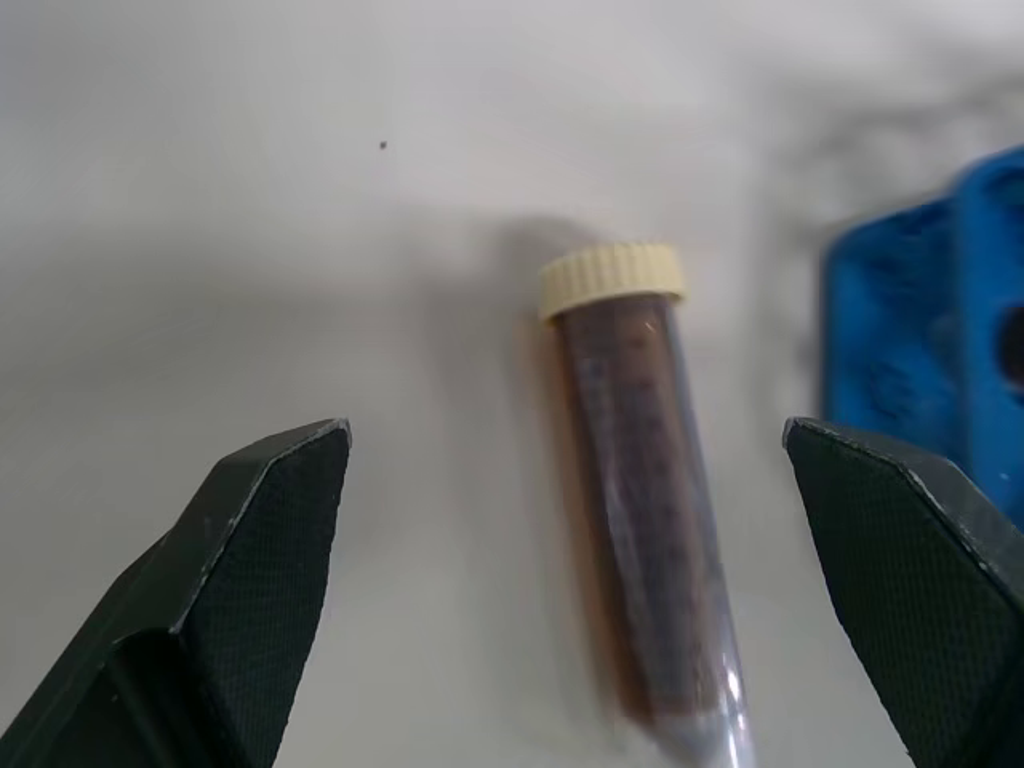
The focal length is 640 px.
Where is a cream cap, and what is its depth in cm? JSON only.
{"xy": [610, 271], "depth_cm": 14.7}
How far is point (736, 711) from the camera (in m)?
0.146
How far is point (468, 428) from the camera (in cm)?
15.0
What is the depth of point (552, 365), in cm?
16.1
